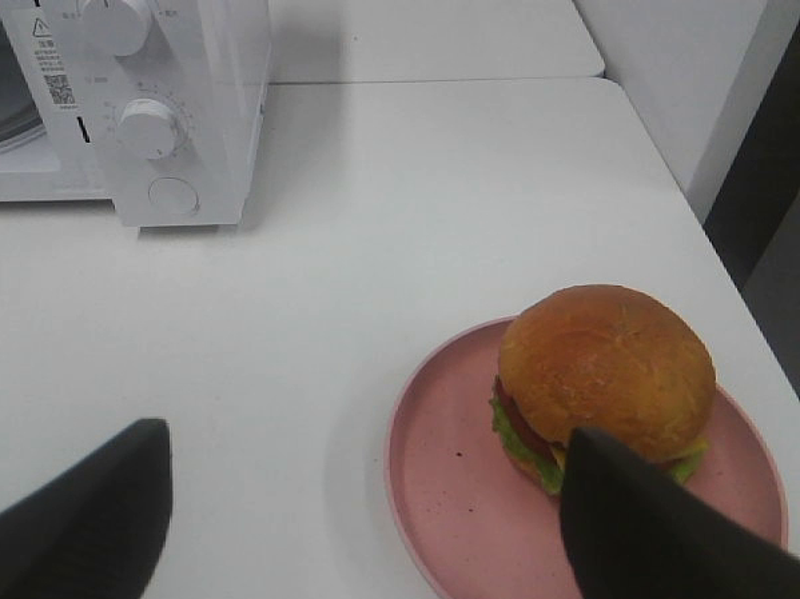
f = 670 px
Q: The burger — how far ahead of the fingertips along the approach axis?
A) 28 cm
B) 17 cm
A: B
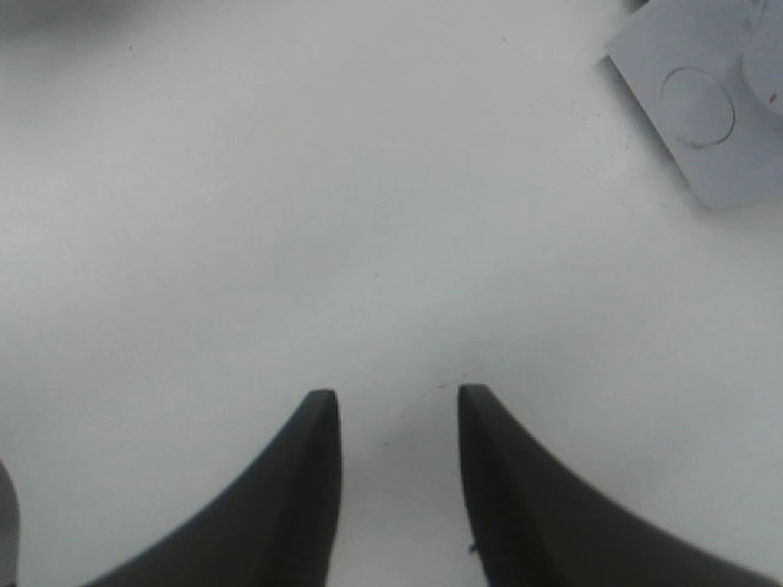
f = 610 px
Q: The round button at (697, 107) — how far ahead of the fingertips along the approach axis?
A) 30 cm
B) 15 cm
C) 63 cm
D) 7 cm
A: B
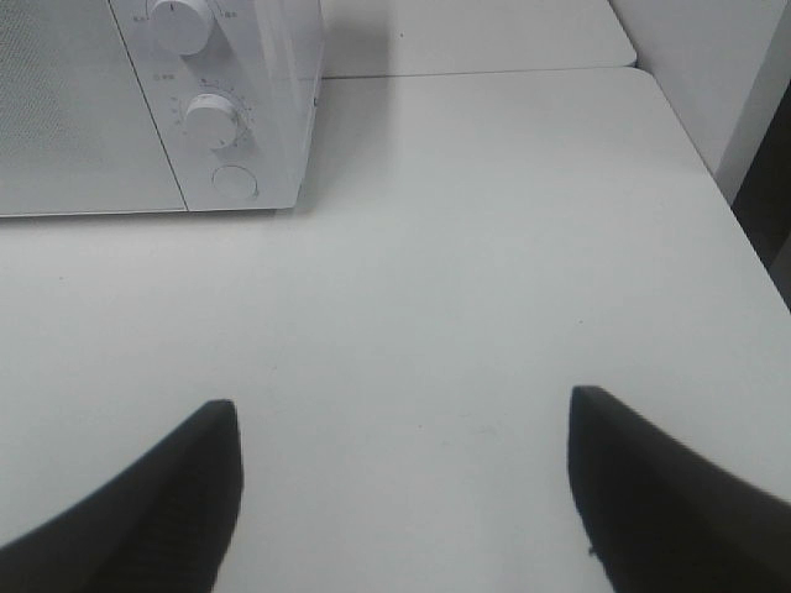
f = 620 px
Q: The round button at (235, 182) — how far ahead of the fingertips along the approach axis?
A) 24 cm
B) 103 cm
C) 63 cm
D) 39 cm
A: D
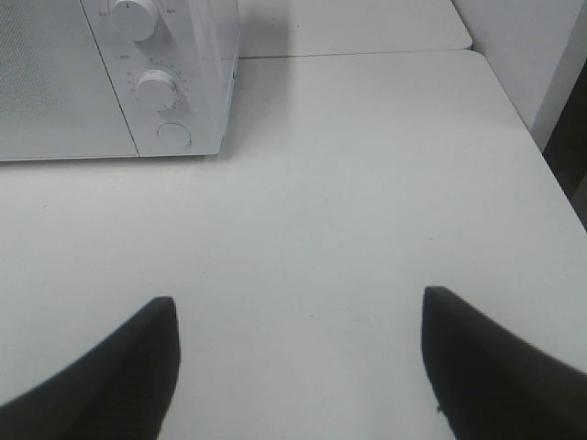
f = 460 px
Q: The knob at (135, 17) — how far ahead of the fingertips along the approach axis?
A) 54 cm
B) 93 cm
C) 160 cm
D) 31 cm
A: D
